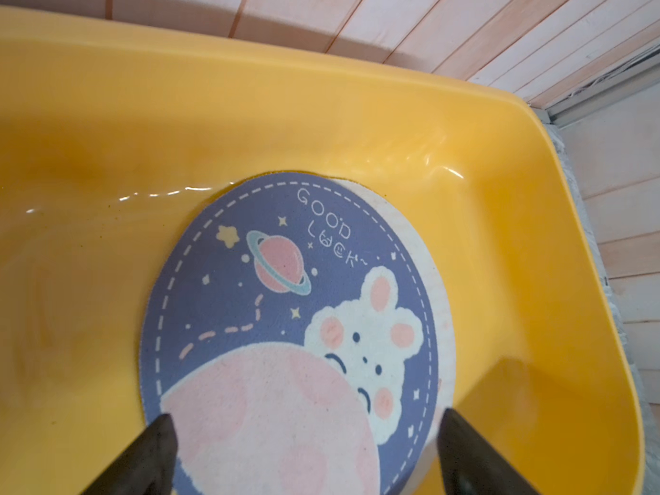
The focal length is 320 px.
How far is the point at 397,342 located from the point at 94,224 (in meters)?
0.169

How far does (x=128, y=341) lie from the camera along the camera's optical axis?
0.125 metres

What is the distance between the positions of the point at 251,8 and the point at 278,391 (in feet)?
0.658

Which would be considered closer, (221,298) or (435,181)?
(221,298)

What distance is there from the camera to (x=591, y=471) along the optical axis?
8.78 inches

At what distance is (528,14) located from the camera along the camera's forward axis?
288 millimetres

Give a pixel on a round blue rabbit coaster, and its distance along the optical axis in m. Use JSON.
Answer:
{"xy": [279, 297], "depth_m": 0.160}

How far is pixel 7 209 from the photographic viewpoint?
4.30 inches

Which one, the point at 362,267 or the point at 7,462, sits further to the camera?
the point at 362,267

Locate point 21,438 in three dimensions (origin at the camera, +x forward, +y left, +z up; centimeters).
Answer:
(10.3, 10.6, -6.1)

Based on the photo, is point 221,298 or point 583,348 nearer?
point 221,298

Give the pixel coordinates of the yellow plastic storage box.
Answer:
[6,148]

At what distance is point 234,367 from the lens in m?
0.142

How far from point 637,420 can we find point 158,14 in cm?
37.7

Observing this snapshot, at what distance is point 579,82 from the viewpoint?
47.6cm

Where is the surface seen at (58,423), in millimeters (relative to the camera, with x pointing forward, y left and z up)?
(109, 97, -59)

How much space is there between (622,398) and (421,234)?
0.550 feet

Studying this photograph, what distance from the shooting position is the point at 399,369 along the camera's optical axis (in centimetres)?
19.7

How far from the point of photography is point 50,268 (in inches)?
4.54
